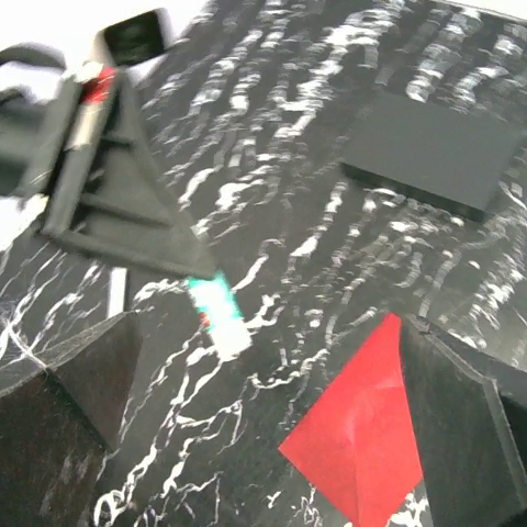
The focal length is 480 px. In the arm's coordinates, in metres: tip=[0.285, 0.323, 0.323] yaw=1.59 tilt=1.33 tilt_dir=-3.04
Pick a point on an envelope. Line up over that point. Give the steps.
Envelope: at (363, 434)
Where the gripper would land: (395, 431)
Error right in the picture ≈ -0.027 m
Error up in the picture ≈ 0.000 m
Picture right, in the arm's axes = (cos(yaw), sin(yaw)) = (cos(1.59), sin(1.59)) = (-0.019, 1.000)
Picture up, in the arm's axes = (-sin(yaw), cos(yaw)) = (-1.000, -0.019)
Move = error right × picture right + error up × picture up = -0.027 × (-0.019, 1.000) + 0.000 × (-1.000, -0.019) = (0.001, -0.027) m
Target = tip + move = (0.285, 0.323) + (0.001, -0.027) = (0.286, 0.296) m
Distance to move = √(0.001² + (-0.027)²) = 0.027 m
Lined up already (within 0.02 m)? 0.027 ≥ 0.02, so no
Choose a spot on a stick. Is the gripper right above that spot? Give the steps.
Stick: at (217, 316)
Where the gripper would land: (395, 431)
Error right in the picture ≈ -0.062 m
Error up in the picture ≈ 0.040 m
Picture right, in the arm's axes = (cos(yaw), sin(yaw)) = (cos(1.59), sin(1.59)) = (-0.019, 1.000)
Picture up, in the arm's axes = (-sin(yaw), cos(yaw)) = (-1.000, -0.019)
Move = error right × picture right + error up × picture up = -0.062 × (-0.019, 1.000) + 0.040 × (-1.000, -0.019) = (-0.039, -0.063) m
Target = tip + move = (0.285, 0.323) + (-0.039, -0.063) = (0.246, 0.260) m
Distance to move = √((-0.039)² + (-0.063)²) = 0.074 m
Lined up (within 0.02 m)? 0.074 ≥ 0.02, so no
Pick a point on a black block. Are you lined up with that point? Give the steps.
Black block: at (433, 152)
Where the gripper would land: (395, 431)
Error right in the picture ≈ 0.069 m
Error up in the picture ≈ 0.262 m
Picture right, in the arm's axes = (cos(yaw), sin(yaw)) = (cos(1.59), sin(1.59)) = (-0.019, 1.000)
Picture up, in the arm's axes = (-sin(yaw), cos(yaw)) = (-1.000, -0.019)
Move = error right × picture right + error up × picture up = 0.069 × (-0.019, 1.000) + 0.262 × (-1.000, -0.019) = (-0.263, 0.064) m
Target = tip + move = (0.285, 0.323) + (-0.263, 0.064) = (0.022, 0.387) m
Distance to move = √((-0.263)² + 0.064²) = 0.271 m
Lined up (within 0.02 m)? 0.271 ≥ 0.02, so no
